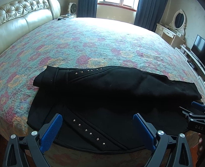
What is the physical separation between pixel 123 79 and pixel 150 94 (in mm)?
94

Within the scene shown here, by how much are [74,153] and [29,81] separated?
0.873 feet

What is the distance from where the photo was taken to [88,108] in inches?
8.00

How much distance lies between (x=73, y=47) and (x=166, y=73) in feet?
1.55

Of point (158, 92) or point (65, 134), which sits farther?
point (158, 92)

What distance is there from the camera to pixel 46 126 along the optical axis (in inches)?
2.84

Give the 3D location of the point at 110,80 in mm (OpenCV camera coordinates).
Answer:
(22, -7, 235)

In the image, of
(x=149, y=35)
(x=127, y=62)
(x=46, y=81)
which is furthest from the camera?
(x=149, y=35)

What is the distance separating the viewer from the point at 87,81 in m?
0.22

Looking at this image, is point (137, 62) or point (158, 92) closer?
point (158, 92)

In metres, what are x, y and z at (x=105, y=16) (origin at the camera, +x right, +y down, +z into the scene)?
(0.132, -2.281, 2.385)

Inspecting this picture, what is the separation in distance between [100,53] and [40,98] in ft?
0.95

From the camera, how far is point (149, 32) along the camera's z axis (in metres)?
1.14

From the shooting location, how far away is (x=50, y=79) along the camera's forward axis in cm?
20.4

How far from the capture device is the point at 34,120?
0.15 meters

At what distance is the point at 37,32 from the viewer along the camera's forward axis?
2.138ft

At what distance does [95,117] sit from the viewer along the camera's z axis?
190 millimetres
